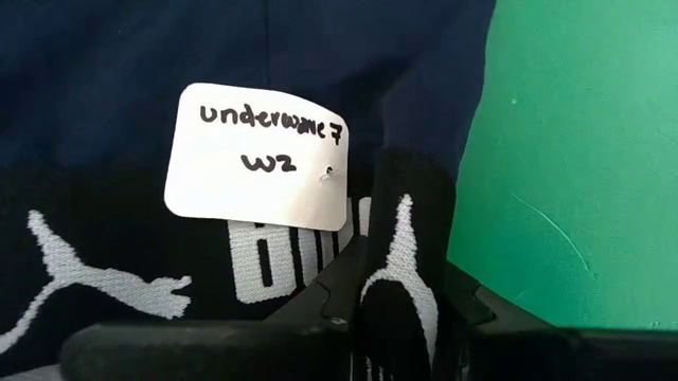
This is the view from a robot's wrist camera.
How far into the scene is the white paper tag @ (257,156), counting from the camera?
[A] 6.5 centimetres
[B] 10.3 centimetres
[B] 10.3 centimetres
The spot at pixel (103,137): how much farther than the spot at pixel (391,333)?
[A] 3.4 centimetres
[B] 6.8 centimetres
[A] 3.4 centimetres
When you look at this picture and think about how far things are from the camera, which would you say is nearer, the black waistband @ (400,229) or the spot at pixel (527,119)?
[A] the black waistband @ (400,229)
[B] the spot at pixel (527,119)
[A] the black waistband @ (400,229)
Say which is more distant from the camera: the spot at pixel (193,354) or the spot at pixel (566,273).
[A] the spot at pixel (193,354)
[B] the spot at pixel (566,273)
[B] the spot at pixel (566,273)
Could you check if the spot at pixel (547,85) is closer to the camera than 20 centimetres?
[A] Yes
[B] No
[A] Yes
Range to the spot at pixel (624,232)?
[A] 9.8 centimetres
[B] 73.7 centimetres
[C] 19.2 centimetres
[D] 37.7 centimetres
[A] 9.8 centimetres
